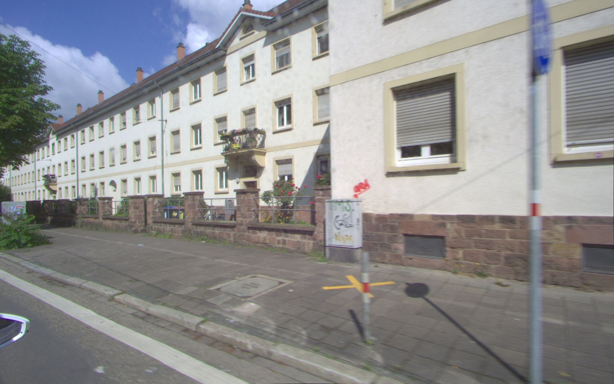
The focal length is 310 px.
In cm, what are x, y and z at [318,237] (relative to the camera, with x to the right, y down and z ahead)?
(26, 91, 751)

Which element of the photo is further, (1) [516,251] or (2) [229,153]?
(2) [229,153]

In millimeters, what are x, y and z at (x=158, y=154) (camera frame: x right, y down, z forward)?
(-11797, -3323, 24812)

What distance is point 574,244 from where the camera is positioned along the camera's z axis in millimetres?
4546

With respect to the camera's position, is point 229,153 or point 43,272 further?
point 229,153

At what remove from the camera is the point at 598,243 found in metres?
4.40

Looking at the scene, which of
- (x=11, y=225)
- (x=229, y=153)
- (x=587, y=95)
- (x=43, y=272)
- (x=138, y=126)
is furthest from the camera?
(x=138, y=126)

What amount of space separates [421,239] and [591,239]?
8.11 feet

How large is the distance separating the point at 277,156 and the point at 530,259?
13.1 metres

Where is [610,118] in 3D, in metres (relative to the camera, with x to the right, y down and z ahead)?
(4.33, -1.08, 4.49)

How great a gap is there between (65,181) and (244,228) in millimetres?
42557

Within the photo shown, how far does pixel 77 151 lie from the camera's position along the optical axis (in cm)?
3718

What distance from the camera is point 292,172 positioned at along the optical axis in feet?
52.4

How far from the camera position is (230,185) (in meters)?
19.1

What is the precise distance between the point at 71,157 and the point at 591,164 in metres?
47.6

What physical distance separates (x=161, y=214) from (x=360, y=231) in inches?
375

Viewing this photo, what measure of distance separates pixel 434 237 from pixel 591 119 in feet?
9.30

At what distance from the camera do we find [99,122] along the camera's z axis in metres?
32.7

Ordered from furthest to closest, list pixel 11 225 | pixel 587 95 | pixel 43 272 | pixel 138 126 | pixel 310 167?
1. pixel 138 126
2. pixel 310 167
3. pixel 11 225
4. pixel 43 272
5. pixel 587 95

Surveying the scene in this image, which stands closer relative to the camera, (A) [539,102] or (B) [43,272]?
(A) [539,102]

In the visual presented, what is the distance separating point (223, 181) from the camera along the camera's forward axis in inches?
777

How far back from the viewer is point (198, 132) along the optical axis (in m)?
21.6

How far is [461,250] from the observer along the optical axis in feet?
18.1
